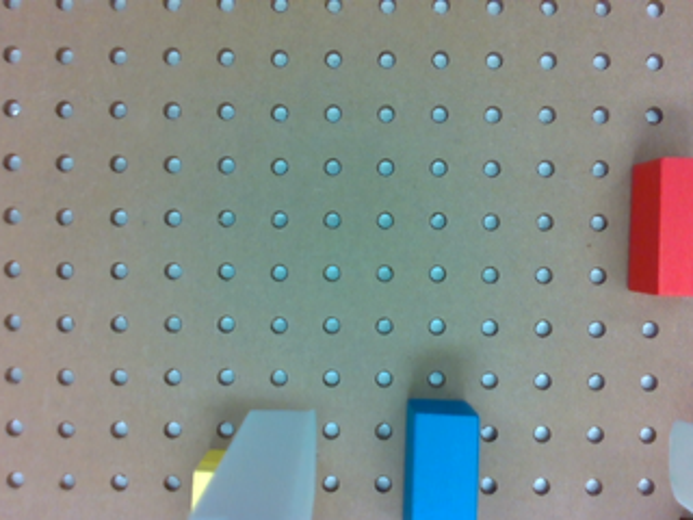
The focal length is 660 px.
What depth would a depth sensor at the camera report for the point at (18, 154)?

~31.2 centimeters

What depth would a depth sensor at the camera report for the point at (46, 371)?

~31.3 centimeters

What depth would a depth sensor at the camera report for the point at (421, 248)?

~31.2 centimeters

What depth would a depth sensor at the camera report for the point at (241, 144)?

~31.1 centimeters

What depth would a depth sensor at the camera report for the point at (74, 198)?

~31.2 centimeters

